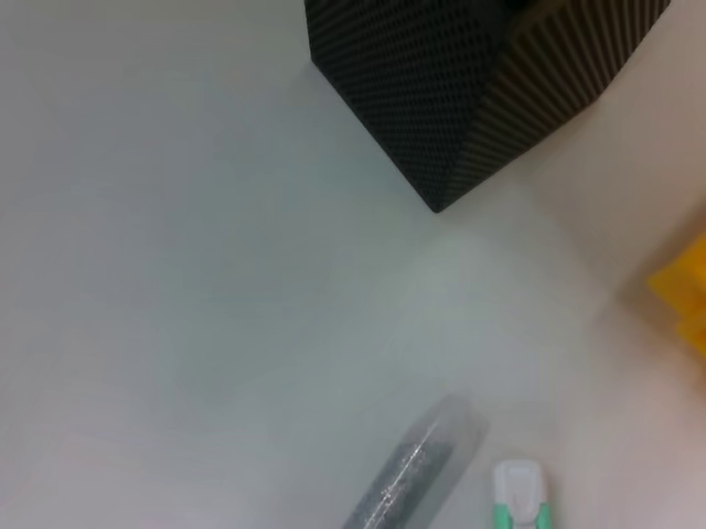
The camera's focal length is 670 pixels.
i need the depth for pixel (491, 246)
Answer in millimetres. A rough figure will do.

approximately 219 mm

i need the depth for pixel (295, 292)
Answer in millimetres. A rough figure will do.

approximately 215 mm

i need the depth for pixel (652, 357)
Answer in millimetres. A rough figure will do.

approximately 211 mm

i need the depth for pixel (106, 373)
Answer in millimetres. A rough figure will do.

approximately 209 mm

